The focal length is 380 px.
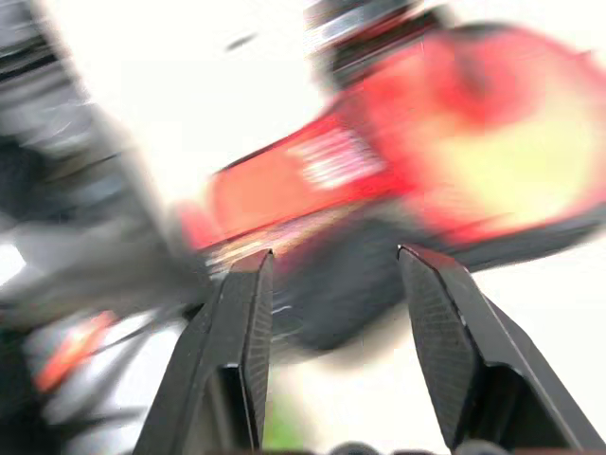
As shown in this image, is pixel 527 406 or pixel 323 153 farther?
pixel 323 153

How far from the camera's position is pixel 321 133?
0.761 ft

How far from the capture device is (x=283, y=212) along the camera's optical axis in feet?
0.685

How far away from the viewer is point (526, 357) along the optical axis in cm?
6.2

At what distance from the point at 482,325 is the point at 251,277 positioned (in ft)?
0.150

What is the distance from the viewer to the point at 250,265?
0.085 meters

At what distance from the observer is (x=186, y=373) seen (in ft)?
0.199

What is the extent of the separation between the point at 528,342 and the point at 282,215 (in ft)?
0.503

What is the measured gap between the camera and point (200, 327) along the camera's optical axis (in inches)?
2.71

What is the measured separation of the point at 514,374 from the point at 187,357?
0.178 ft

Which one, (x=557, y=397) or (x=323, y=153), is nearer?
(x=557, y=397)

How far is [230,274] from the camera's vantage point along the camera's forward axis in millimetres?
81

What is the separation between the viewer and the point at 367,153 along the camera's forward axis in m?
0.225

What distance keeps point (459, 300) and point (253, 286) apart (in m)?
0.041

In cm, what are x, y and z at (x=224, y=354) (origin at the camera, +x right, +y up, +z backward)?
(-1.2, -2.1, -6.3)

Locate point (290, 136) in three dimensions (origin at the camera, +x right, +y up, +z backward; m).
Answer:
(-0.005, 0.057, -0.233)

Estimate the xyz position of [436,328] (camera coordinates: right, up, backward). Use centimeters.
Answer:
(2.9, -2.1, -7.8)

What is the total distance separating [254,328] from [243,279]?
13 mm

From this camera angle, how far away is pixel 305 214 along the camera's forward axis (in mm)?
208
